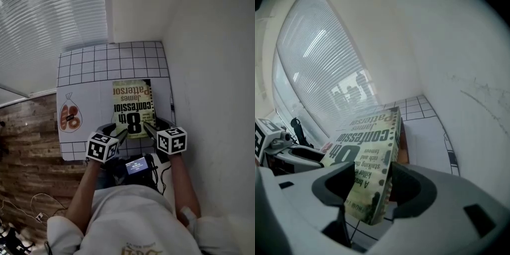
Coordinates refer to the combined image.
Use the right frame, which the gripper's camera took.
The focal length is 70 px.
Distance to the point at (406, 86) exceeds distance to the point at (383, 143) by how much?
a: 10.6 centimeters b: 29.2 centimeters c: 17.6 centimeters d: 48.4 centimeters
b
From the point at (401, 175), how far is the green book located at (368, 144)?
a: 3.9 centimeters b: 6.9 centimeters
b
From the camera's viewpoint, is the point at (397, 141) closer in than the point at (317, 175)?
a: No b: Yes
a
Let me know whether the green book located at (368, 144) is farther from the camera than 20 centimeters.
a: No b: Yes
a
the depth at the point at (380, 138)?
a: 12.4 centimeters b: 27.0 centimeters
a
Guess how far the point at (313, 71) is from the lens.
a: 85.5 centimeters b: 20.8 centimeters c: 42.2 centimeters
c
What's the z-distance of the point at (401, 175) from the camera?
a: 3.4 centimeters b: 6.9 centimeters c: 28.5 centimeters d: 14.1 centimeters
b
